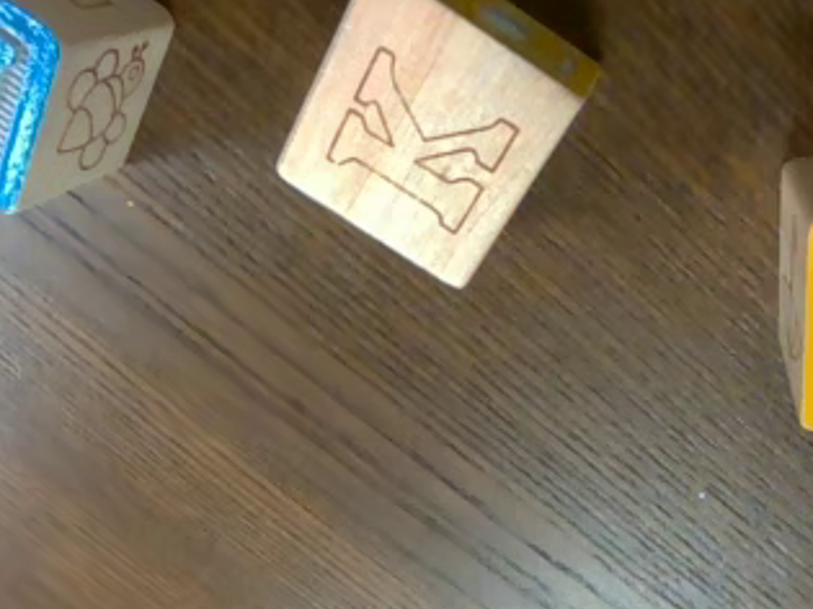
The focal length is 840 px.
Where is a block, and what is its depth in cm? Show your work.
Pixel: (450, 91)
Opposite edges: (330, 48), (532, 178)
Apparent span = sqrt((532 - 330)^2 + (178 - 48)^2) = 240 px
Actual span ≈ 3.0 cm
Depth = focal length * actual span / apparent span = 840 * 3.0 / 240 = 10.5 cm
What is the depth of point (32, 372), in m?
0.18
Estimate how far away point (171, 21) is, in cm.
13.5
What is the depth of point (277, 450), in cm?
17.3
